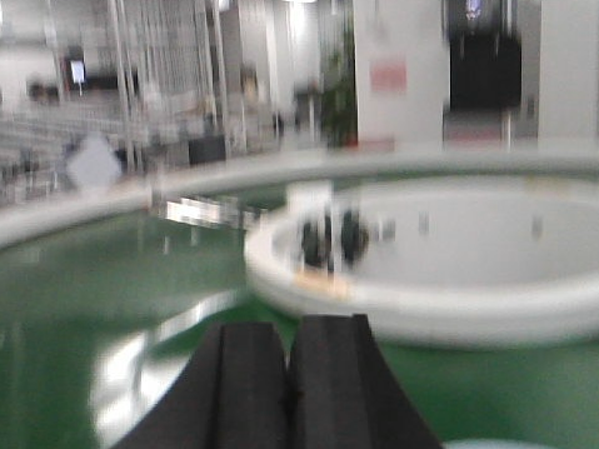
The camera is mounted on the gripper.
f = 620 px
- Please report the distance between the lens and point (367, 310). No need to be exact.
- 64 centimetres from the camera.
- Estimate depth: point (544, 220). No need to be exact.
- It's about 108 centimetres away.
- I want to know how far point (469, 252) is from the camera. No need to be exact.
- Point (469, 252) sits about 114 centimetres away.
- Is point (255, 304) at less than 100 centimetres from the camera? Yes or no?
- yes
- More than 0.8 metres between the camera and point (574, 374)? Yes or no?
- no
